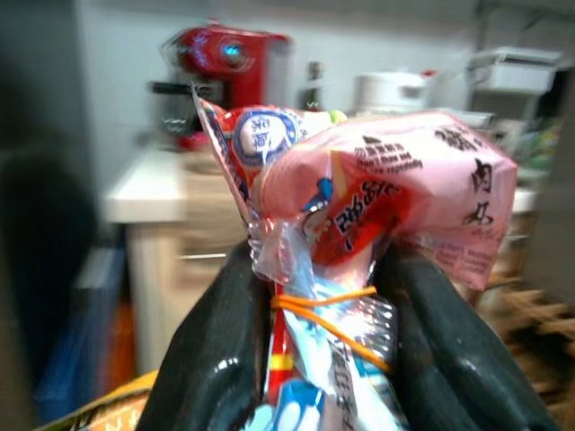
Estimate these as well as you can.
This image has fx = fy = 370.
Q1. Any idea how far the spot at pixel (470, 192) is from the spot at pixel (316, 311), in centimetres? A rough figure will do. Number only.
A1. 4

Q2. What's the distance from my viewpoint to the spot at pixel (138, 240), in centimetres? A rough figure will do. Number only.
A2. 52

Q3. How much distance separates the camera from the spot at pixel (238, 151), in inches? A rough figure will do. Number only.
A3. 3

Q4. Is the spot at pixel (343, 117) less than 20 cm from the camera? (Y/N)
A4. Y.

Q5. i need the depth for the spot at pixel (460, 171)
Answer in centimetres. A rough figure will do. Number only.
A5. 7

